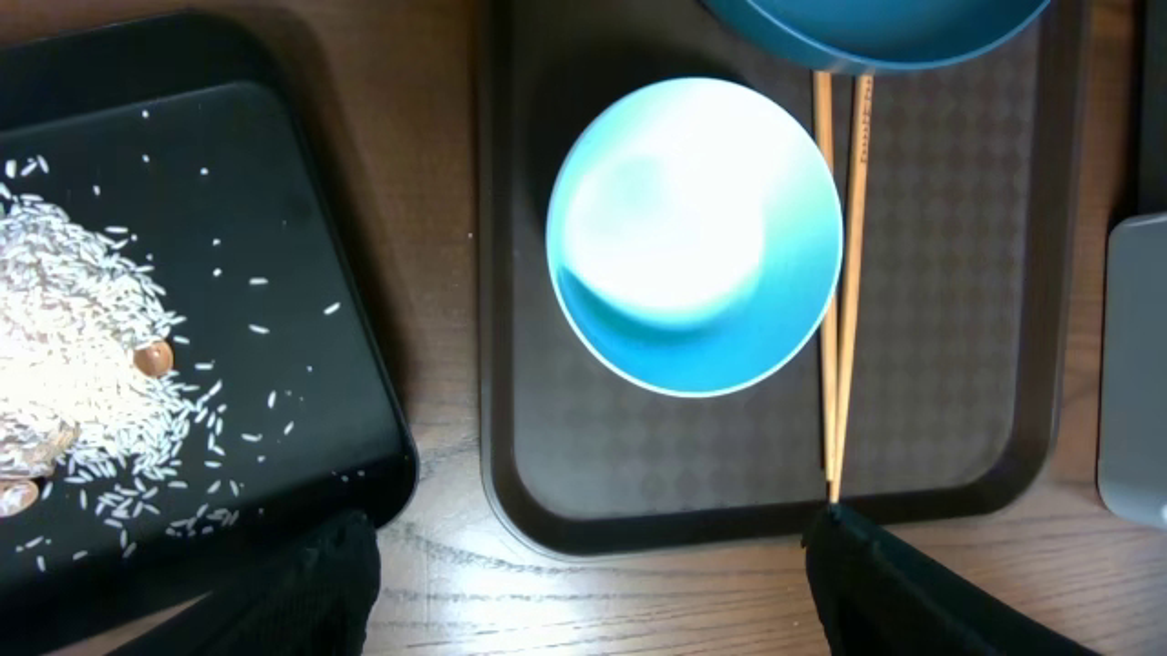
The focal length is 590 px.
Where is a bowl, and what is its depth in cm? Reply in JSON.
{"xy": [695, 217], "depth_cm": 26.8}
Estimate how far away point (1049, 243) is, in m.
0.310
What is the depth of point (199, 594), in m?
0.217
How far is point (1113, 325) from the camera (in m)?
0.325
